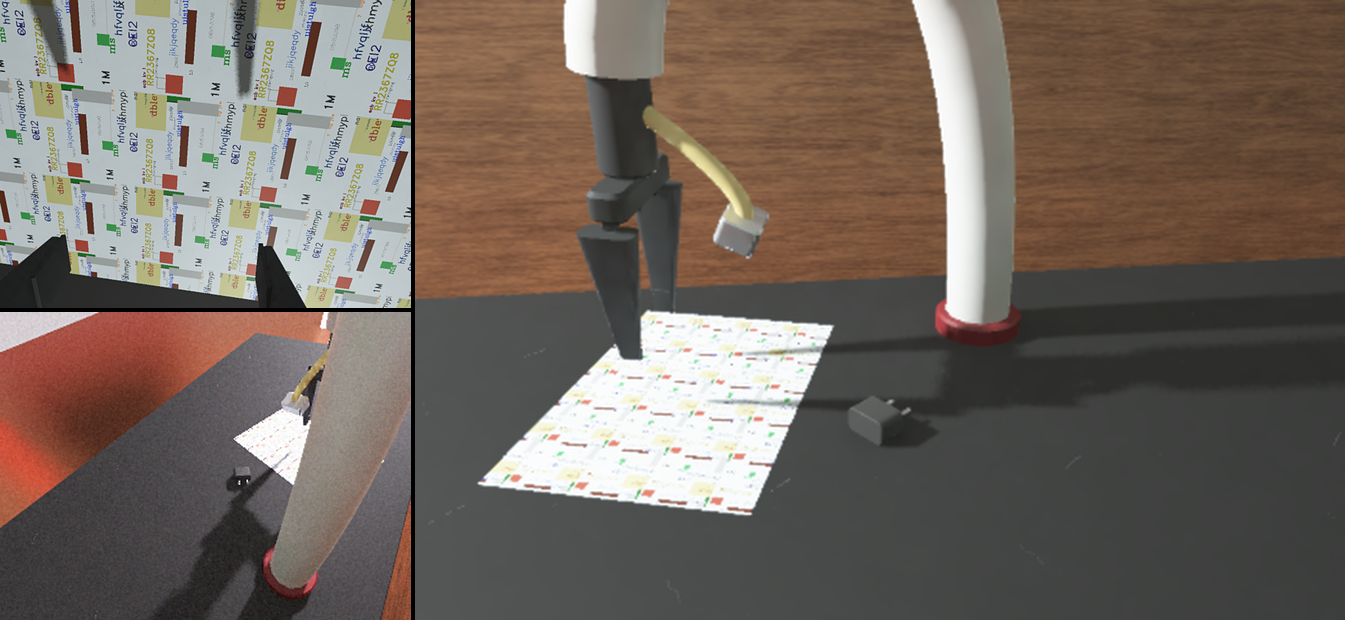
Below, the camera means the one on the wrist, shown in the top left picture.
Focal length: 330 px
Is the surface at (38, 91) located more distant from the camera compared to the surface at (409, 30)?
Yes
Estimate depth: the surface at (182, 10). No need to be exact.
140 mm
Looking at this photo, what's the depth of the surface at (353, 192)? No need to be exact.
167 mm
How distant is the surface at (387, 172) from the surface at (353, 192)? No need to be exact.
19 mm
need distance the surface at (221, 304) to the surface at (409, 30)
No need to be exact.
180 mm
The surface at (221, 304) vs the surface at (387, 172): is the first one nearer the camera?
No
